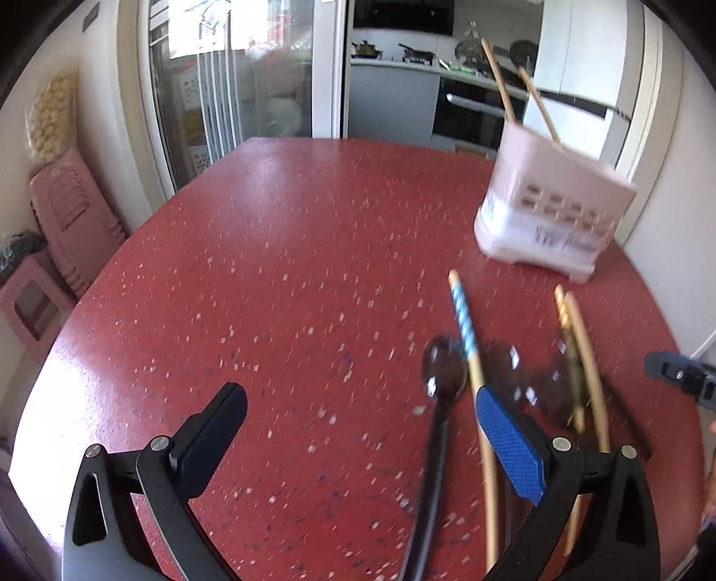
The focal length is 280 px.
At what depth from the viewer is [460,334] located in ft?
0.647

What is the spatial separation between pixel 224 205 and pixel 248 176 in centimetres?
9.5

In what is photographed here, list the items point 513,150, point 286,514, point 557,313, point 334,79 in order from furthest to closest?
point 334,79, point 557,313, point 513,150, point 286,514

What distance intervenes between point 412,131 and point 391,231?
5.902ft

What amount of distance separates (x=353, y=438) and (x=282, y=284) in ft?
0.438

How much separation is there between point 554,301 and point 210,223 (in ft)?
1.261

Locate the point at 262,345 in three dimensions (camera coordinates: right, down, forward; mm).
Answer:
(-68, 28, 183)

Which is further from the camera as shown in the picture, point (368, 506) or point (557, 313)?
point (557, 313)

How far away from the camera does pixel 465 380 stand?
0.172 m

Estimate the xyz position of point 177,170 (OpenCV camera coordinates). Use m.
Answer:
(-0.672, -0.492, 0.756)

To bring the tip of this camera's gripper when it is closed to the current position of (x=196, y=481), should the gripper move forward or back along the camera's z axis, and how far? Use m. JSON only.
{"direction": "back", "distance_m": 0.072}

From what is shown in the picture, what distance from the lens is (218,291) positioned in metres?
0.212

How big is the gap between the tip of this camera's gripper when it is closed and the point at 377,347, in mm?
57

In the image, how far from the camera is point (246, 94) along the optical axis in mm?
530

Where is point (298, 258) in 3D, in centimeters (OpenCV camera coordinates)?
(-5.7, -4.2, 24.2)

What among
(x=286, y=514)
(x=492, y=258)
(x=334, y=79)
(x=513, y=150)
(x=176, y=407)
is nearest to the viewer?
(x=286, y=514)

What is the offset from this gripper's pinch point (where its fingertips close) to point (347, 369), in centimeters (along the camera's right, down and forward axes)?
(-0.8, 0.7, 4.4)

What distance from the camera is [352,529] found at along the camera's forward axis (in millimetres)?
110

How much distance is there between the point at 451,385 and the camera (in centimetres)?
16.9

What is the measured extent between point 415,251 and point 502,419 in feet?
0.646

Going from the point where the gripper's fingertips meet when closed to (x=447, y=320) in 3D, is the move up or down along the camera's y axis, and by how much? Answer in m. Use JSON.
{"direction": "up", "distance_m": 0.023}

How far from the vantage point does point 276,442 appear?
0.140 meters

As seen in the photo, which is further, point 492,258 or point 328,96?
point 328,96

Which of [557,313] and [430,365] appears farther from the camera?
[557,313]

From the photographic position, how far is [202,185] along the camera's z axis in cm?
35.7

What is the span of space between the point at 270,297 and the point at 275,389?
78 mm

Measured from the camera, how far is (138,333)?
0.585 ft
